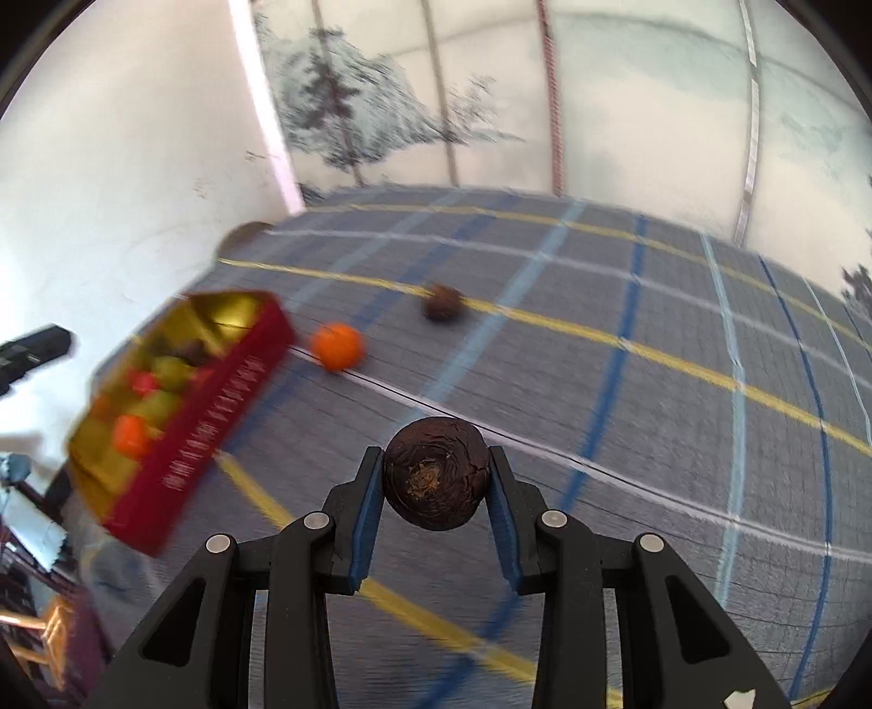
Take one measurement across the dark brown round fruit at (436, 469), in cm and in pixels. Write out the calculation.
Physical span ≈ 3.9 cm
Opposite edges: (436, 416), (436, 531)
Span in pixels = 531 - 416 = 115 px
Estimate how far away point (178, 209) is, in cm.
112.5
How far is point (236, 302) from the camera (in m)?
0.286
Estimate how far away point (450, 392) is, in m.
0.217
